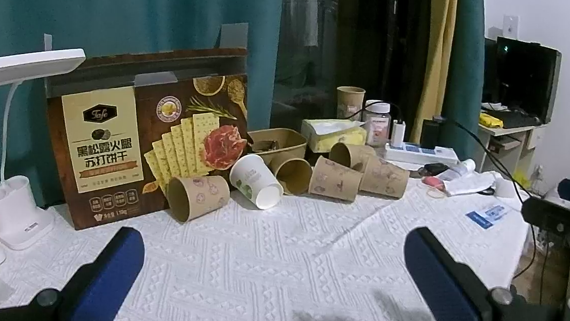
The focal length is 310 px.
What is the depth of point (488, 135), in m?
1.128
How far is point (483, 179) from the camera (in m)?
0.588
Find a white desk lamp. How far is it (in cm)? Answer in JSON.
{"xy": [19, 222], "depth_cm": 36.5}
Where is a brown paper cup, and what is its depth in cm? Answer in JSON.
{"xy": [193, 197], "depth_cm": 45.8}
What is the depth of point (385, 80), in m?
1.263
